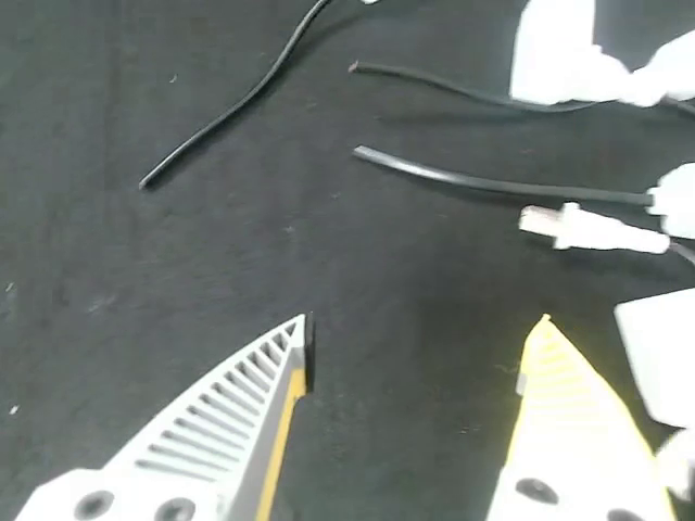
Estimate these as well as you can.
camera range to the surface at (543, 457): 8.2 cm
camera range to the surface at (478, 169): 22.1 cm
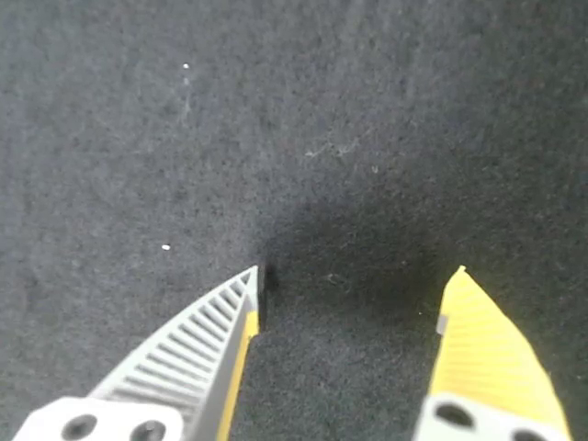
camera range to the surface at (241, 334): 10.3 cm
camera range to the surface at (491, 211): 11.7 cm
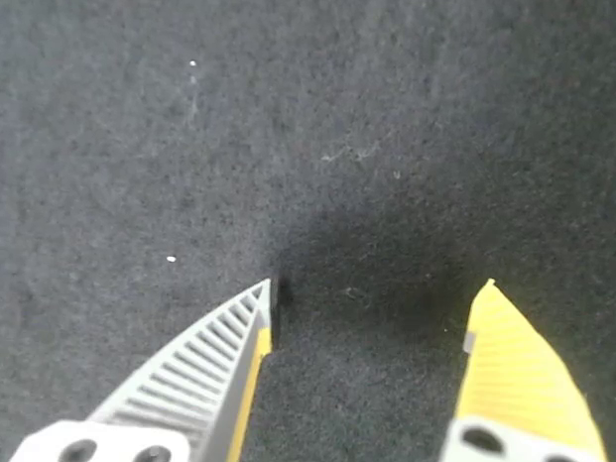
camera range to the surface at (23, 155): 11.5 cm
camera range to the surface at (92, 234): 12.1 cm
